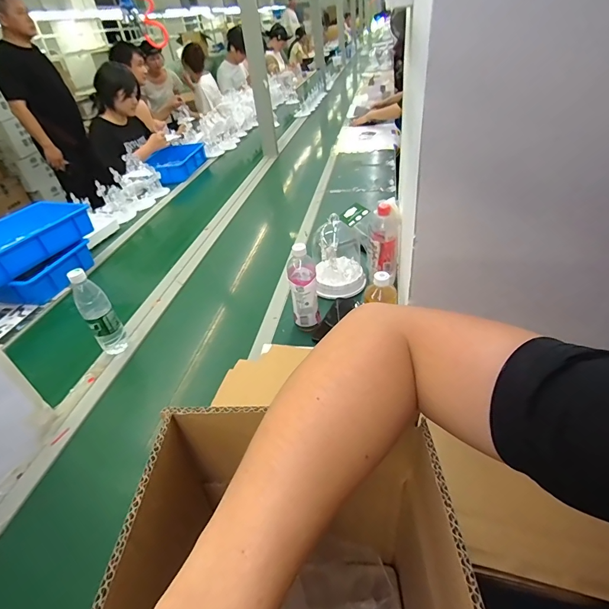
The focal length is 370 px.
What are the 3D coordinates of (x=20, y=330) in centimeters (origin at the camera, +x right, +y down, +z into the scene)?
(-81.4, 7.3, 106.9)

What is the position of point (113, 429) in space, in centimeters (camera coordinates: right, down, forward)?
(-43.7, 28.7, 86.0)

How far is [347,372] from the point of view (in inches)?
9.59

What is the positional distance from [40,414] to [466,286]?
0.840 m

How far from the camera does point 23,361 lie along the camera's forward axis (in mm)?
1002

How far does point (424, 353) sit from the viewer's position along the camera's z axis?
250mm

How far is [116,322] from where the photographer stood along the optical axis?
0.901m

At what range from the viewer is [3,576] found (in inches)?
24.32

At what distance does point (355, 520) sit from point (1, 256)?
120.3 cm

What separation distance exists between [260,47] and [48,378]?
5.642 feet

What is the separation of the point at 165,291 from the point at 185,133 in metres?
1.559

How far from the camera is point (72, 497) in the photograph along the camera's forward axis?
743 millimetres

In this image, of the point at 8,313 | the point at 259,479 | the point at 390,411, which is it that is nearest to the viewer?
the point at 259,479

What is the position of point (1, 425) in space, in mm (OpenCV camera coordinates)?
(-548, 218, 676)

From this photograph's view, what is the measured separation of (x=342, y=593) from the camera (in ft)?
1.528

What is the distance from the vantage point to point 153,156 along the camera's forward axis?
2.095 metres

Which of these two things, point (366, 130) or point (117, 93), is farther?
point (366, 130)

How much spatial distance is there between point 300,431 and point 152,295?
39.19 inches

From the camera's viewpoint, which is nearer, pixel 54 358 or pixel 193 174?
pixel 54 358

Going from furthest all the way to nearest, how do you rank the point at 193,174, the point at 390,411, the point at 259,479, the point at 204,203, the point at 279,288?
the point at 204,203, the point at 193,174, the point at 279,288, the point at 390,411, the point at 259,479

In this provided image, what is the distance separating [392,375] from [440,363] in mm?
31

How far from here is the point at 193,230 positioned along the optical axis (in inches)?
85.47

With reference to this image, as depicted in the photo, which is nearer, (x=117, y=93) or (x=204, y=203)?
(x=117, y=93)
